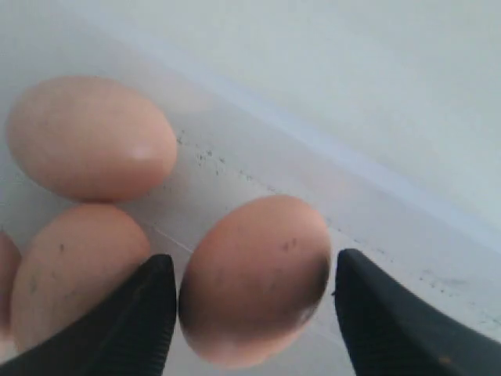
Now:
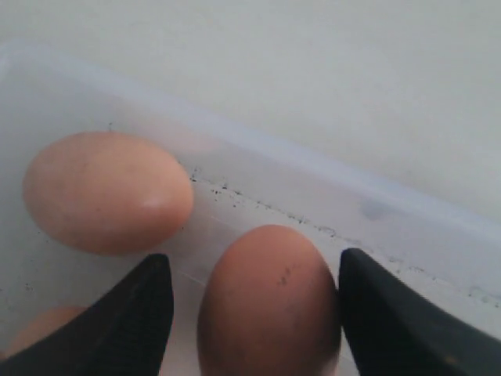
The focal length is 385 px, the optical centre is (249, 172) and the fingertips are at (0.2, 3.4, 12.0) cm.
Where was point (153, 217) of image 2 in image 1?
[136, 171]
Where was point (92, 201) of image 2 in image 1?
[78, 146]
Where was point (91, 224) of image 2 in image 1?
[74, 169]
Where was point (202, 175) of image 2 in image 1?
[189, 137]
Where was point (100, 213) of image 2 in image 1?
[84, 159]
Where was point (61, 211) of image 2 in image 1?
[44, 152]
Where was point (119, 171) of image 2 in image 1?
[107, 120]
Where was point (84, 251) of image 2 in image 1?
[64, 195]
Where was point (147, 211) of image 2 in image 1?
[132, 164]
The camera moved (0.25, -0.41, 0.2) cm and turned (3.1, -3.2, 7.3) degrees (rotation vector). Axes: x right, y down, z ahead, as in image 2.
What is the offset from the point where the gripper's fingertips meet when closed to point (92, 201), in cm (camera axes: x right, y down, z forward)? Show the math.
In image 1: (78, 146)
Lens distortion: small
Without the rotation = (78, 146) rotated by (-3.1, 3.2, -7.3) degrees = (103, 187)
Parallax in y = 187 - 201 = -14 px
Pixels from centre = 187 - 172 = 15 px
Depth = (focal length · move down - pixels from centre · move ahead) / parallax = (385 · (-0.41) - 15 · 0.2) / (-14) = (-157.85 - 3) / (-14) = -160.85 / (-14) = 11.5 cm
Right of the camera = (x - centre x) · depth / focal length = (92 - 249) · 11.5 / 385 = -4.7 cm
Down from the camera = (y - centre y) · depth / focal length = (201 - 172) · 11.5 / 385 = 0.9 cm
From the fingertips = (right, down, depth) - fingertips = (-4.7, 0.9, 11.5) - (0.2, 3.4, 12.0) = (-4.9, -2.5, -0.5) cm
If I closed now, would that point be between the fingertips? no
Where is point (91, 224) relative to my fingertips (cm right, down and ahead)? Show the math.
In image 1: (74, 169)
Lens distortion: small
Without the rotation = (74, 169) rotated by (-3.1, 3.2, -7.3) degrees = (101, 210)
Parallax in y = 210 - 224 = -14 px
Pixels from centre = 210 - 172 = 38 px
Depth = (focal length · move down - pixels from centre · move ahead) / parallax = (385 · (-0.41) - 38 · 0.2) / (-14) = (-157.85 - 7.6) / (-14) = -165.45 / (-14) = 11.8 cm
Right of the camera = (x - centre x) · depth / focal length = (91 - 249) · 11.8 / 385 = -4.8 cm
Down from the camera = (y - centre y) · depth / focal length = (224 - 172) · 11.8 / 385 = 1.6 cm
From the fingertips = (right, down, depth) - fingertips = (-4.8, 1.6, 11.8) - (0.2, 3.4, 12.0) = (-5.0, -1.8, -0.2) cm
If I closed now, would that point be between the fingertips? no
